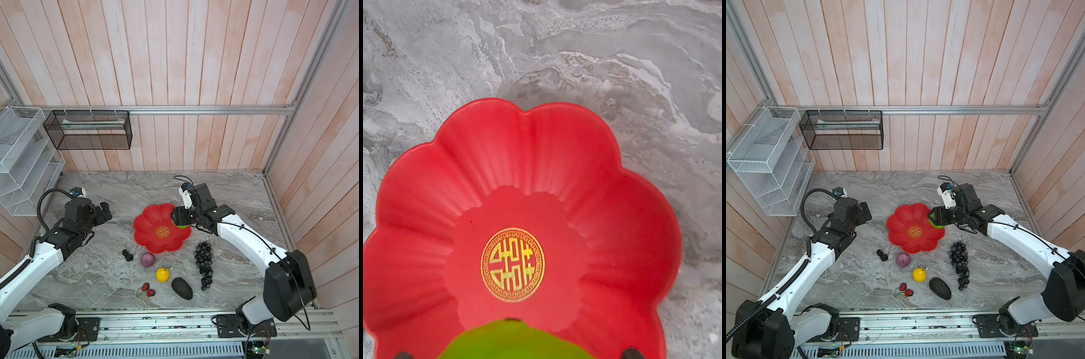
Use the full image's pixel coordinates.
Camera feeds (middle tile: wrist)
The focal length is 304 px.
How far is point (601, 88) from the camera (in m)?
0.284
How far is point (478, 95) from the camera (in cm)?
33.0
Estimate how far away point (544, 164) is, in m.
0.266
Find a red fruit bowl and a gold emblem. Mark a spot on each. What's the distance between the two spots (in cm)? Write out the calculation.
Red fruit bowl: at (427, 219), depth ~ 29.2 cm
Gold emblem: at (513, 264), depth ~ 27.1 cm
Offset in the image plane ~ 8.9 cm
Depth offset = 29.2 - 27.1 = 2.1 cm
Straight-line distance = sqrt(offset in the image plane**2 + depth offset**2) = sqrt(8.9**2 + 2.1**2) = 9.1 cm
